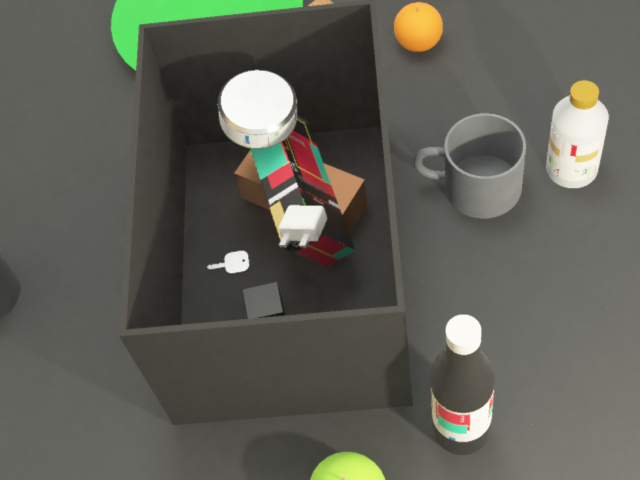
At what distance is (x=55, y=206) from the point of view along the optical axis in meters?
1.31

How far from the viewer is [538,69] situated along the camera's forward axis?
1343 millimetres

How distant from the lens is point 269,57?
47.30 inches

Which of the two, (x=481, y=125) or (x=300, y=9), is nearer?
(x=300, y=9)

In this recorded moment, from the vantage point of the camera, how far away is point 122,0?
145.6cm

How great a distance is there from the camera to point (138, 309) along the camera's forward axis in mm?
1012

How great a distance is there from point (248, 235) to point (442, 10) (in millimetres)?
421

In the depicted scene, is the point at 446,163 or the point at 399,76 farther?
the point at 399,76

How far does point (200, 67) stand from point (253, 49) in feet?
0.22

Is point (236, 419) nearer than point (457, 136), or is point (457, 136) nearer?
point (236, 419)

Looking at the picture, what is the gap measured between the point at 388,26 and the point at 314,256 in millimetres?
408

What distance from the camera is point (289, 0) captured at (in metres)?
1.43

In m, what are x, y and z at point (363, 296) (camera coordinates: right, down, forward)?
(0.049, 0.064, 1.198)

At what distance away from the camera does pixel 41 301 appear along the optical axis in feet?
4.08

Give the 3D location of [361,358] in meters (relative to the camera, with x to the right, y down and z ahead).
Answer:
(0.040, 0.115, 1.019)

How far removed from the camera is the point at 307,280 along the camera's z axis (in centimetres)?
121.6

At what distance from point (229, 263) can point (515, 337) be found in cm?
33.9
